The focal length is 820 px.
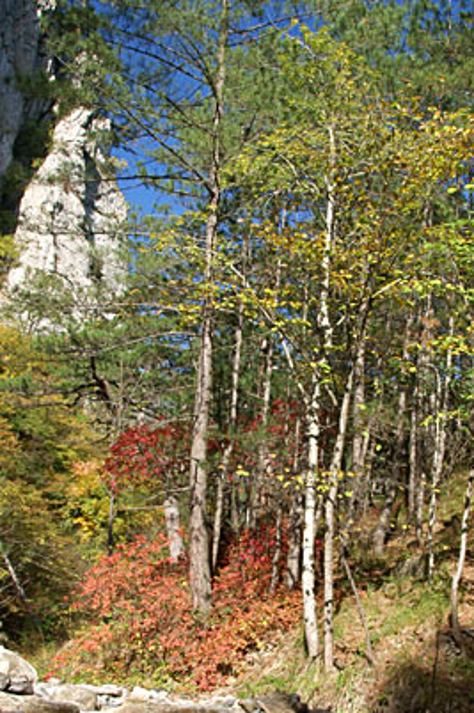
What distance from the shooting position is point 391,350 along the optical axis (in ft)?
55.2

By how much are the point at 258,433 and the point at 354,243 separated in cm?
597

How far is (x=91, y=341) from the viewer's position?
56.8 feet

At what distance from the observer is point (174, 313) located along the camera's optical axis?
56.3 ft

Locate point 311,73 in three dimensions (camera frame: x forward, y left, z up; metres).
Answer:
(12.63, -1.12, 4.09)

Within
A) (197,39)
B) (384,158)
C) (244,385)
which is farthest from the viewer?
(244,385)

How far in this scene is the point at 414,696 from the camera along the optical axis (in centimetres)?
931

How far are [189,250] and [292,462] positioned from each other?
6433 mm

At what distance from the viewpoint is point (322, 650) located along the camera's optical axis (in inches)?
448

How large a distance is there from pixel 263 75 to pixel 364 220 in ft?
20.0

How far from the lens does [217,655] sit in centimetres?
1356

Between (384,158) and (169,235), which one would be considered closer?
(384,158)

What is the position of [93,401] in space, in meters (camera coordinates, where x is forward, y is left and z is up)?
(24.97, 4.31, -1.45)

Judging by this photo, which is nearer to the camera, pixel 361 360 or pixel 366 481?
pixel 361 360

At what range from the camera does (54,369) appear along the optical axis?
66.7 feet

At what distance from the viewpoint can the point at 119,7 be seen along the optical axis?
1700 centimetres

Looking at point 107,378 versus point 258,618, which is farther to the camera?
point 107,378

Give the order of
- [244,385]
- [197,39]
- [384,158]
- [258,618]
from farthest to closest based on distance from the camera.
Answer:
[244,385], [197,39], [258,618], [384,158]

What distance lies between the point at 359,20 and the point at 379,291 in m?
9.24

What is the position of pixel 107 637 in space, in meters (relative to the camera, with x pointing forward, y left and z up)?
(14.51, 2.35, -5.13)

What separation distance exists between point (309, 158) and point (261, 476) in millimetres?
7647

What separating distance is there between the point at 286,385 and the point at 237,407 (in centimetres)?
187

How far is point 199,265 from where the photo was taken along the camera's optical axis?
1592 centimetres
